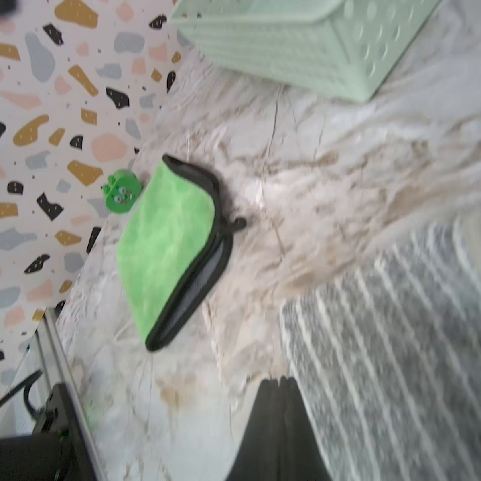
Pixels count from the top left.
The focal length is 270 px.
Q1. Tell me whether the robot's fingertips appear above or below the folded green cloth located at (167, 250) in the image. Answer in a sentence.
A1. In the image, the robot's fingertips are below the folded green cloth located at (167, 250).

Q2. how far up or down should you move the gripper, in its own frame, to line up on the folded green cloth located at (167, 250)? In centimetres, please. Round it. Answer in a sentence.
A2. It's 5 cm down.

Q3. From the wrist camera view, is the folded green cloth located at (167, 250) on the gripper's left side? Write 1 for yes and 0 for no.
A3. 1

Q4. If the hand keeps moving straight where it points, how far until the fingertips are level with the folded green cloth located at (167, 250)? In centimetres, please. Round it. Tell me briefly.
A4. Around 19 cm to go.

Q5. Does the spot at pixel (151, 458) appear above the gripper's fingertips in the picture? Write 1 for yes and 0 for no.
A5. 0.

